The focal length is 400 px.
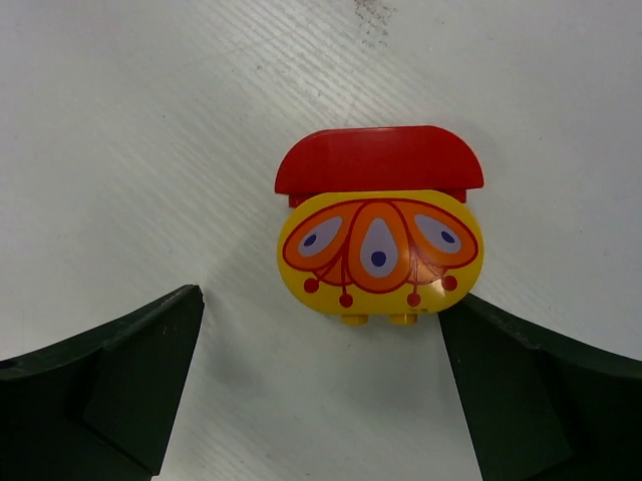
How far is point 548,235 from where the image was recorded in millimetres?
146

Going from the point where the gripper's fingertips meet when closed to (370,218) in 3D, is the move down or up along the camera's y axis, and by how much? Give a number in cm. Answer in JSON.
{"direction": "up", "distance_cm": 2.7}

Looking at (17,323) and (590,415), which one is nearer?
(590,415)

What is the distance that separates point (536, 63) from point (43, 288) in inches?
8.35

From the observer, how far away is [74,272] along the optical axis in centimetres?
16.1

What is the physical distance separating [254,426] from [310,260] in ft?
0.275

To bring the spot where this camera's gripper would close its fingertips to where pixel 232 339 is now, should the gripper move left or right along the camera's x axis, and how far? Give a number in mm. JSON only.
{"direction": "left", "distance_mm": 34}

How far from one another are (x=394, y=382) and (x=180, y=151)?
0.124 metres

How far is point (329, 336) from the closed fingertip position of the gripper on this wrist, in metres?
0.019

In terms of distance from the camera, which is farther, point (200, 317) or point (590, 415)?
point (200, 317)

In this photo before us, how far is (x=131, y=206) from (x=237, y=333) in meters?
0.066

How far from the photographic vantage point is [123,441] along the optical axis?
0.093m

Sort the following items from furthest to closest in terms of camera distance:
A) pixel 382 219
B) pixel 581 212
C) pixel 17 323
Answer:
pixel 17 323 → pixel 581 212 → pixel 382 219

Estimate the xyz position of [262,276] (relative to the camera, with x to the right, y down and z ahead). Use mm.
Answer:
(-22, 15, 156)

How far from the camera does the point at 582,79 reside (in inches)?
5.55

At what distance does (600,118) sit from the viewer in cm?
14.1

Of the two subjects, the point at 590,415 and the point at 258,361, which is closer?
the point at 590,415

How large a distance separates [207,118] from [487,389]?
0.132 metres

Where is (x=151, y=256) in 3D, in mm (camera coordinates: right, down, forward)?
(-67, 7, 158)

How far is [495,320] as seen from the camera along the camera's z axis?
0.104m

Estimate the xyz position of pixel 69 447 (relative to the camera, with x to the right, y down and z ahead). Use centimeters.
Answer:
(-4.7, 3.9, 7.4)

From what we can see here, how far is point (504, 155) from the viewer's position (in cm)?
14.5

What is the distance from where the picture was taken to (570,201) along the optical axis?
0.475 ft

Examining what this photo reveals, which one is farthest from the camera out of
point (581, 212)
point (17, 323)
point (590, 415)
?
point (17, 323)

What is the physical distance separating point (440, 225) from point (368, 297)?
0.100ft

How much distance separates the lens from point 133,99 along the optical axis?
0.505 ft

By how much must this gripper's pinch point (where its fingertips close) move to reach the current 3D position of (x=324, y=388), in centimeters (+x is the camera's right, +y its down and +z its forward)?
(0.3, 3.9, 0.8)
